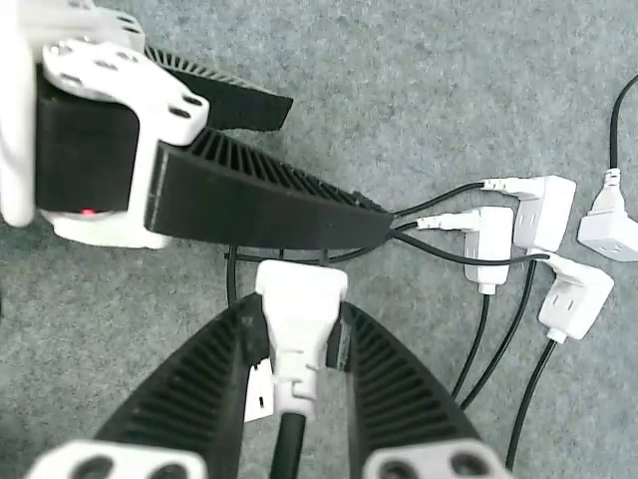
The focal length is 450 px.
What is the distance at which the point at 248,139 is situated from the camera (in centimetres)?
26.9

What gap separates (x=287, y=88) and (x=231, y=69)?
34 millimetres

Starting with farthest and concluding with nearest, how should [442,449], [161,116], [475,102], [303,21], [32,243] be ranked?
[475,102] → [303,21] → [32,243] → [161,116] → [442,449]

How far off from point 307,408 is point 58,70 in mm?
96

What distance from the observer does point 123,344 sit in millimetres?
254

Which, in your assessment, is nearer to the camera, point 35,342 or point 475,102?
point 35,342

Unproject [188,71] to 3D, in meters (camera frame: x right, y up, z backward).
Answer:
(-0.050, 0.061, -0.163)

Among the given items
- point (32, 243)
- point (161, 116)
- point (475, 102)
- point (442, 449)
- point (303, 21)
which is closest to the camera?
point (442, 449)

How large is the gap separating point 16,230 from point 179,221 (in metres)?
0.180

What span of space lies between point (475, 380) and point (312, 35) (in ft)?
0.840

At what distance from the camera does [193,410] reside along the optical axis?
86 mm

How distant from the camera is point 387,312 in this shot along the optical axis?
29.8cm

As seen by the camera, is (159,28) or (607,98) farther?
(607,98)

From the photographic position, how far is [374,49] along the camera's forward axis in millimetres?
291

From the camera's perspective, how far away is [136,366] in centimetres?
25.6

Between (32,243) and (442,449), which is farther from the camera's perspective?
(32,243)

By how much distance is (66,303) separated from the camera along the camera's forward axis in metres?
0.245

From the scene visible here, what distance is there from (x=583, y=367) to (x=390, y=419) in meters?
0.327

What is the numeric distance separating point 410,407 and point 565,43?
0.346m

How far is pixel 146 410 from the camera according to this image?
83 mm

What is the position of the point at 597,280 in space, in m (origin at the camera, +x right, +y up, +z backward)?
(0.185, -0.028, -0.309)

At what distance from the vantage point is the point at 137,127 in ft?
0.357

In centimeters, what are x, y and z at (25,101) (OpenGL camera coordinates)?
(-6.5, 3.0, -9.6)
